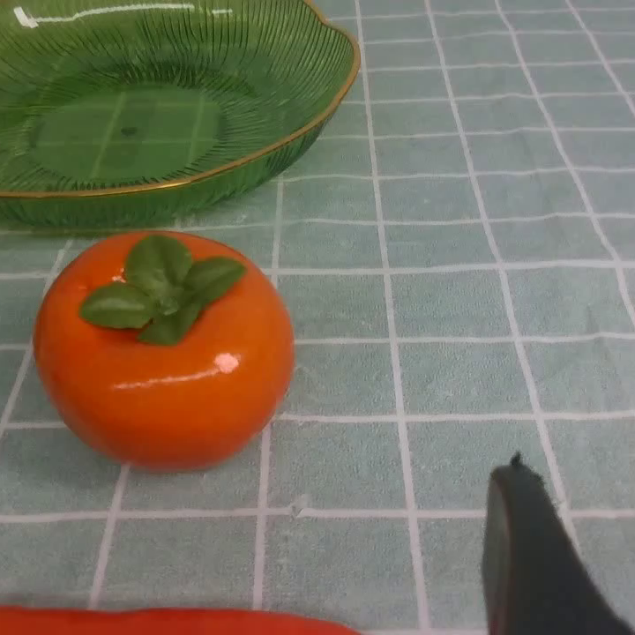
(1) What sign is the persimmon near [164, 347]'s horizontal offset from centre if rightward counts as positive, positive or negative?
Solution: negative
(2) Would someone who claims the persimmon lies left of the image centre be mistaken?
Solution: no
